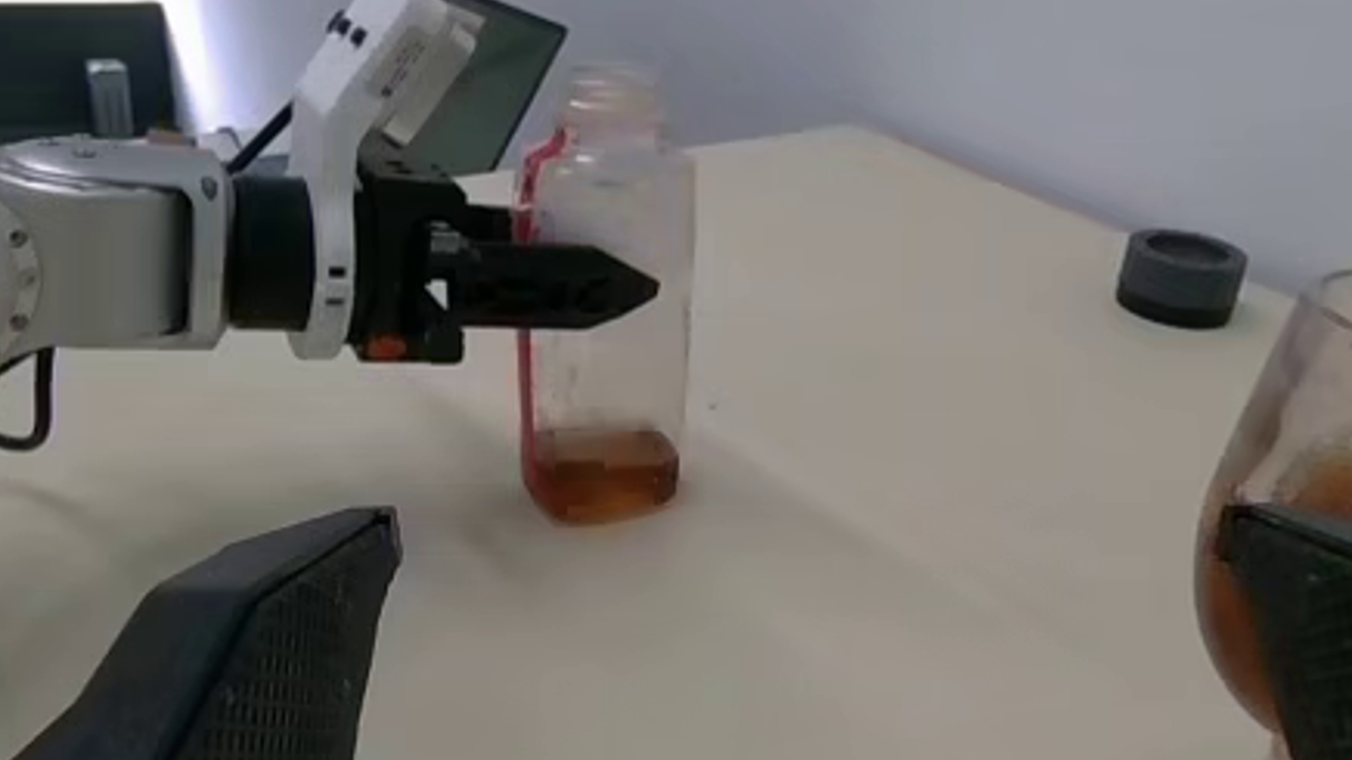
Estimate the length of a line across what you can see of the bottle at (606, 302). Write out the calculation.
Real span ≈ 15.5 cm
Opposite edges: (606, 66), (606, 522)
Span in the image = 522 − 66 = 456 px
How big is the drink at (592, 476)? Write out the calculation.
Real span ≈ 5.4 cm
Opposite edges: (528, 476), (677, 476)
Span in the image = 677 − 528 = 149 px
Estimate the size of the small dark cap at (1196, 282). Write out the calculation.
Real span ≈ 5.9 cm
Opposite edges: (1123, 264), (1237, 293)
Span in the image = √((1237 − 1123)² + (293 − 264)²) = 118 px
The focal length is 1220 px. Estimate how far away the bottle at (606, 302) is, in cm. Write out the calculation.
Distance from the camera = focal length × real span ÷ span in the image = 1220 × 15.5 ÷ 456 = 41.5 cm
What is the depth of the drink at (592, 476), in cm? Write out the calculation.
Distance from the camera = focal length × real span ÷ span in the image = 1220 × 5.4 ÷ 149 = 44.2 cm
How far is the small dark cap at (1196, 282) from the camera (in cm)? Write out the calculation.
Distance from the camera = focal length × real span ÷ span in the image = 1220 × 5.9 ÷ 118 = 61.0 cm
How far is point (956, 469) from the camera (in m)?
0.487
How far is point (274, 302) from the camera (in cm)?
35.8
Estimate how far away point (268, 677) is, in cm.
7.6
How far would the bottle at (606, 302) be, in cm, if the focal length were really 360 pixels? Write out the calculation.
Distance from the camera = focal length × real span ÷ span in the image = 360 × 15.5 ÷ 456 = 12.2 cm
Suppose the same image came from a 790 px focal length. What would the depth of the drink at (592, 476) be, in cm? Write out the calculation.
Distance from the camera = focal length × real span ÷ span in the image = 790 × 5.4 ÷ 149 = 28.6 cm
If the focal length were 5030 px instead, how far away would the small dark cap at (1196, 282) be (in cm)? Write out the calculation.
Distance from the camera = focal length × real span ÷ span in the image = 5030 × 5.9 ÷ 118 = 251.5 cm
